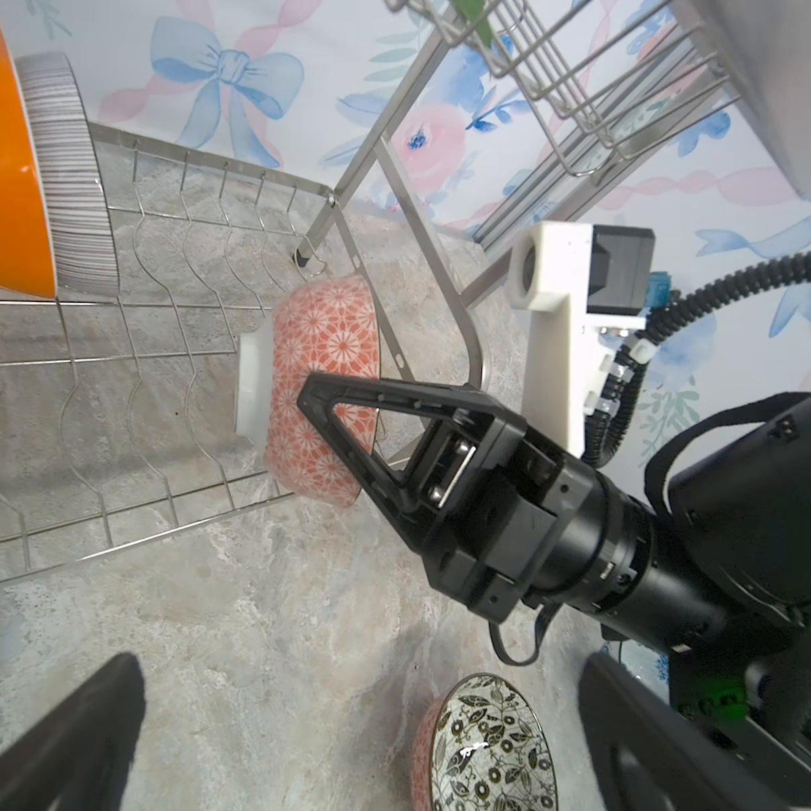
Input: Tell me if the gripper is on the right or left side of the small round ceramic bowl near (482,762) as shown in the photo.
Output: left
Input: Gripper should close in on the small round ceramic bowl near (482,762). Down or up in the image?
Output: down
